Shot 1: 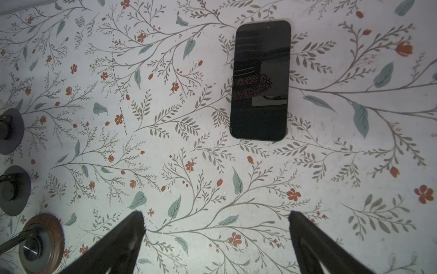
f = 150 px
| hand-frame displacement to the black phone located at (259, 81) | right 6 cm, up 6 cm, forward 15 cm |
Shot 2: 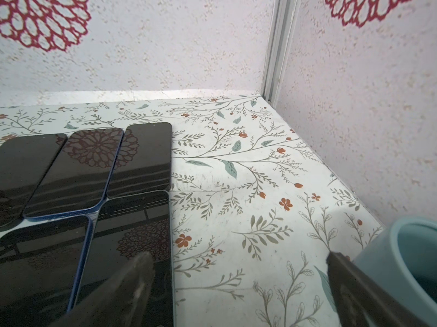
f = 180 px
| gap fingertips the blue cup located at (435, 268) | 18 cm |
